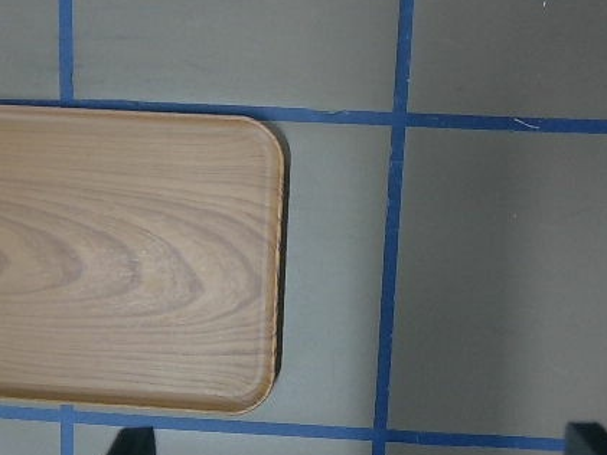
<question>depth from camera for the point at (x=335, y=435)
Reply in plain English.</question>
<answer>Approximately 20 in.</answer>
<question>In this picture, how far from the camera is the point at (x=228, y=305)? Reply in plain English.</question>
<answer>Maybe 20 in.</answer>
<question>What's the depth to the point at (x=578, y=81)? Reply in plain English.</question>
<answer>Roughly 19 in.</answer>
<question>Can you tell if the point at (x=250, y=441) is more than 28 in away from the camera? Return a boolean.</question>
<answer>false</answer>
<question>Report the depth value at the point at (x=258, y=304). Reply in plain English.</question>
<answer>Its depth is about 20 in.</answer>
